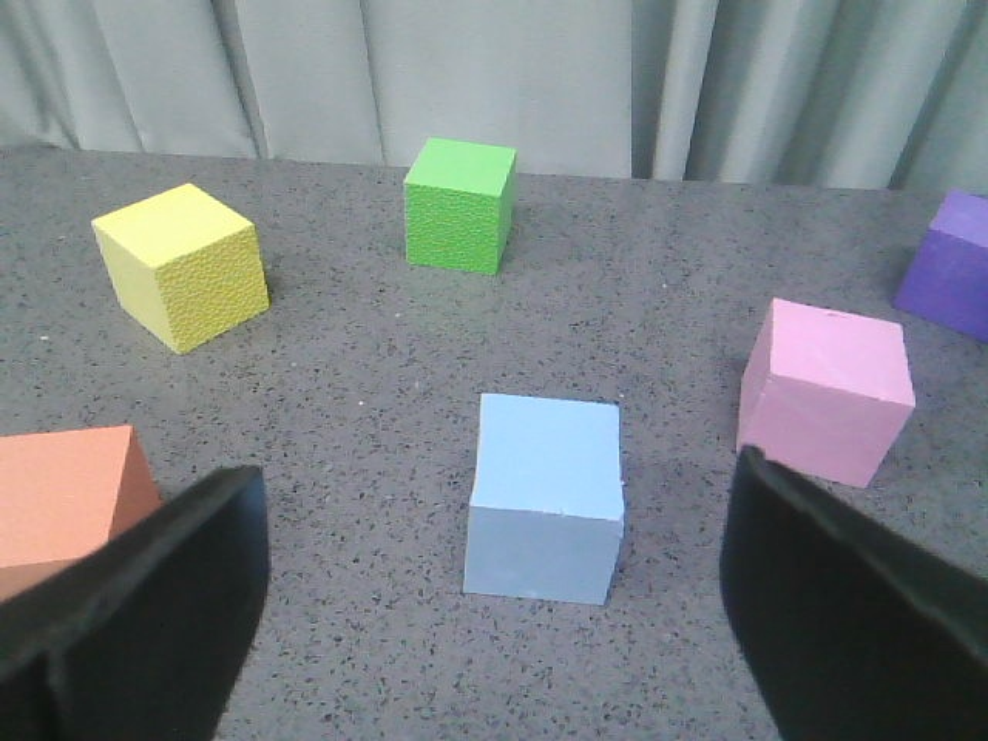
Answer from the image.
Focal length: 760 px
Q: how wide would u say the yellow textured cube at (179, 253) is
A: 8.9 cm.
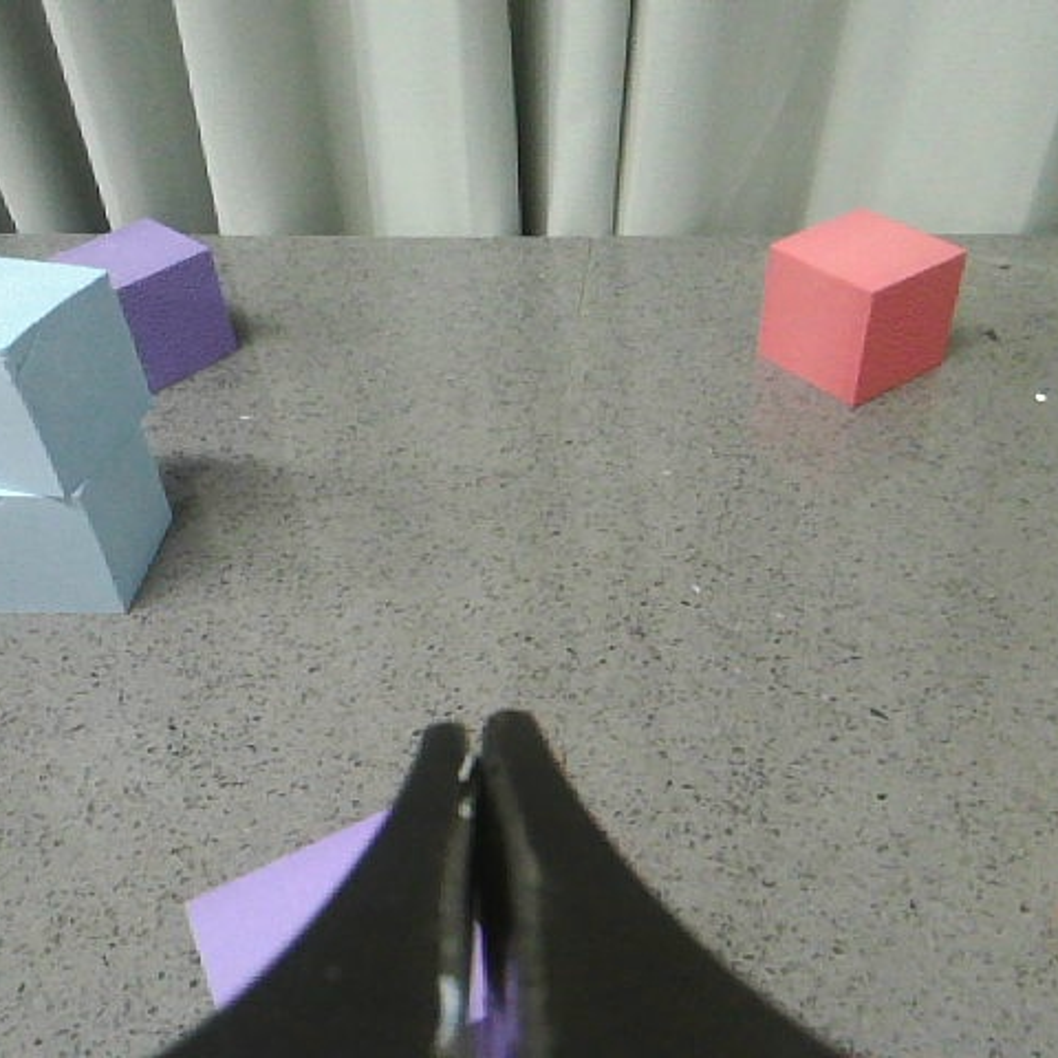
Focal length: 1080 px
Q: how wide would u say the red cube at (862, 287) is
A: 8.4 cm.
